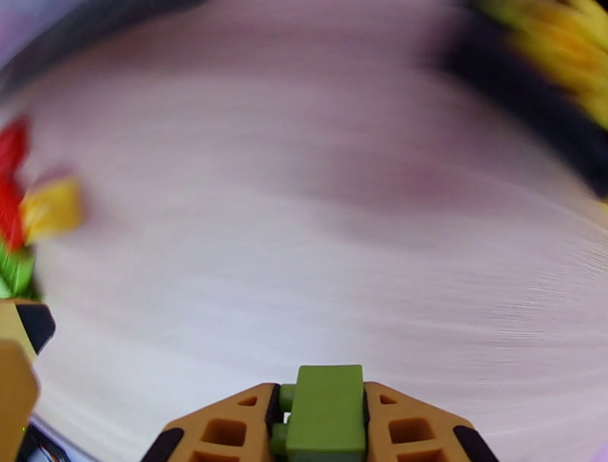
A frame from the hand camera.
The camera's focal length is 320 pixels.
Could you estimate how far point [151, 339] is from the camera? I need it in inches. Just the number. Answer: 7.1
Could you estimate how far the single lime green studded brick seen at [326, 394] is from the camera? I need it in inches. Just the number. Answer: 3.1
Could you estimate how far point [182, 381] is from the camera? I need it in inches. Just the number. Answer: 7.3
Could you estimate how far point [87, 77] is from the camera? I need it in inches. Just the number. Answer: 5.7
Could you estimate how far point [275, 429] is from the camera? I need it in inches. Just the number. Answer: 2.8
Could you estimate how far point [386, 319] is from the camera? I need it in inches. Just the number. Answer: 6.4
